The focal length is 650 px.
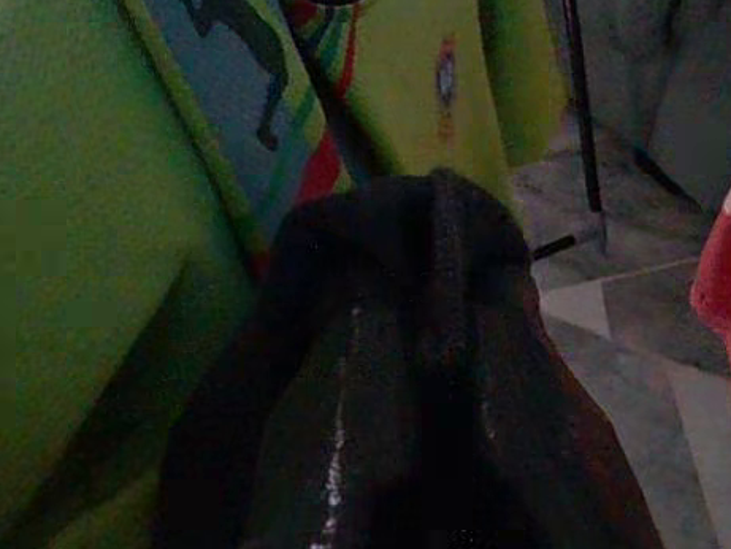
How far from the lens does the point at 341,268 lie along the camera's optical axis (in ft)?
0.269

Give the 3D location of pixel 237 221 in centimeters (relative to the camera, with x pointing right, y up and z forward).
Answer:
(-2.3, 1.0, 11.6)

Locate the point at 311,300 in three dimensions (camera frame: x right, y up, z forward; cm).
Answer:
(-0.7, -0.3, 8.6)

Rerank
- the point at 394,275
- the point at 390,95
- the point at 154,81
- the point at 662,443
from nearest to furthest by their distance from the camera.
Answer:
the point at 394,275 < the point at 154,81 < the point at 390,95 < the point at 662,443

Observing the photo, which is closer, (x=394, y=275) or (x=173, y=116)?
(x=394, y=275)

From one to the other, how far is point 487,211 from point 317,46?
3.42 inches

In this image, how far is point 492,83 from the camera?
0.373 meters

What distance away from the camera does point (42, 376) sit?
83 millimetres

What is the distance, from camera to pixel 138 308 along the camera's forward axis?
3.69 inches

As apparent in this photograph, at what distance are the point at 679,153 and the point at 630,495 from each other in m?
0.934

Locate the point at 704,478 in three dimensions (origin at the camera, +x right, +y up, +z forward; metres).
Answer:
(0.382, -0.229, 0.725)

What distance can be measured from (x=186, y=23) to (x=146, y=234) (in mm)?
36

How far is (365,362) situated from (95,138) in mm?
54

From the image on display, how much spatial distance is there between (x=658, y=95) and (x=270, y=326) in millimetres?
914

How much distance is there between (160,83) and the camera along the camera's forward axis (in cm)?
10.1

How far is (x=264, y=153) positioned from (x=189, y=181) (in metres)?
0.021

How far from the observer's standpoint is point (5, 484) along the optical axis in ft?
0.272

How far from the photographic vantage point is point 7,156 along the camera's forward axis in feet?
0.265

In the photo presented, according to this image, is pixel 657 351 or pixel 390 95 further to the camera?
pixel 657 351

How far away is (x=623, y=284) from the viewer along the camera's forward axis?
0.873m

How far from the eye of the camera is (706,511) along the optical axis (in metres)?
0.703

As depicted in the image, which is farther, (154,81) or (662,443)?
(662,443)

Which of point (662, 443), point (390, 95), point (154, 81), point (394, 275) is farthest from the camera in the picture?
point (662, 443)
